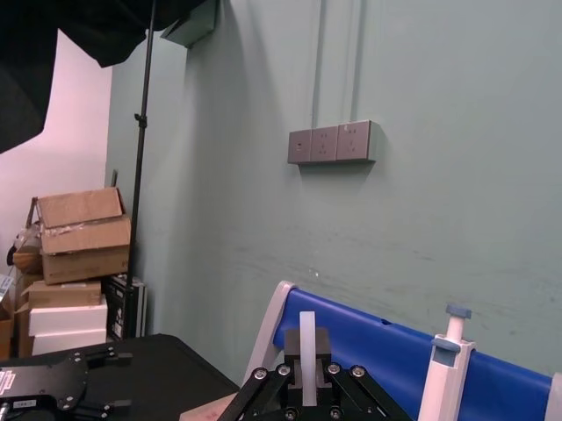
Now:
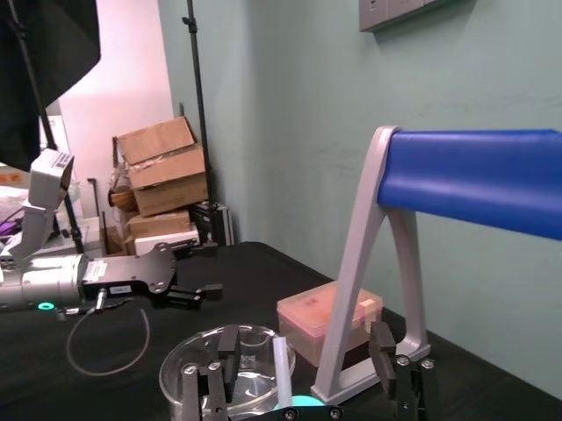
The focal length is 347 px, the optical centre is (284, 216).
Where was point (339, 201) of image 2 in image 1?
[255, 299]
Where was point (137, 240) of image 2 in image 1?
[33, 311]
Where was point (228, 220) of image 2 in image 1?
[143, 298]
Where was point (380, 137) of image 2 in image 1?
[281, 290]
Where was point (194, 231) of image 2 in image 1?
[103, 306]
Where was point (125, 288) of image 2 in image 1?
[29, 403]
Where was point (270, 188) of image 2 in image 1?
[192, 273]
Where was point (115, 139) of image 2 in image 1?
[35, 199]
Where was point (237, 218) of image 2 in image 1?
[153, 296]
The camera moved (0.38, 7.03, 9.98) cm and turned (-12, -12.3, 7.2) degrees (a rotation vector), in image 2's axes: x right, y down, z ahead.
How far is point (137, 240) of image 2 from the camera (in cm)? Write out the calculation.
Match in image 1: (33, 311)
Lens distortion: small
With the camera's turn undone = (33, 311) rotated by (12, 12.3, -7.2) degrees = (147, 252)
Parallax in y = 252 - 240 = 12 px
Pixels from centre = 252 - 216 = 36 px
Depth = (focal length * move down - pixels from centre * move ahead) / parallax = (347 * 7.03 - 36 * 9.98) / 12 = (2439.41 - 359.28) / 12 = 2080.13 / 12 = 173.3 cm
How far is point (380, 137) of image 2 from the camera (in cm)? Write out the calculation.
Match in image 1: (281, 290)
Lens distortion: small
With the camera's turn undone = (281, 290) rotated by (12, 12.3, -7.2) degrees = (361, 212)
Parallax in y = 212 - 137 = 75 px
Pixels from centre = 212 - 216 = -4 px
Depth = (focal length * move down - pixels from centre * move ahead) / parallax = (347 * 7.03 - (-4) * 9.98) / 75 = (2439.41 - (-39.92)) / 75 = 2479.33 / 75 = 33.1 cm
